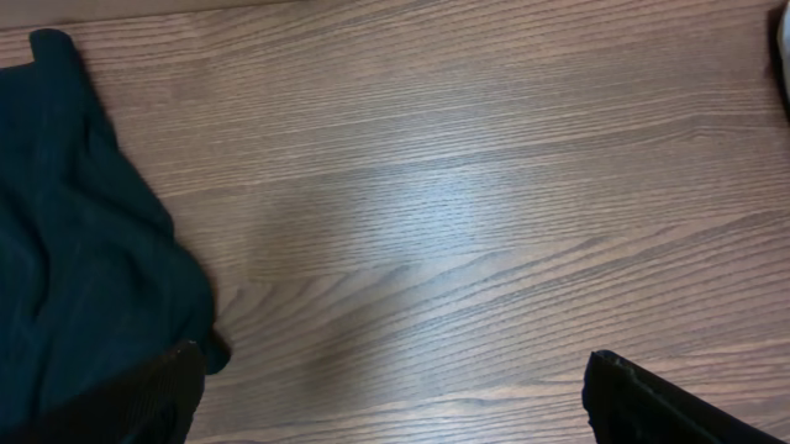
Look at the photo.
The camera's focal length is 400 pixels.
How far are the tips of the gripper jaws from the black garment located at (x=105, y=291)?
[A] 31.7 centimetres
[B] 63.0 centimetres
-> A
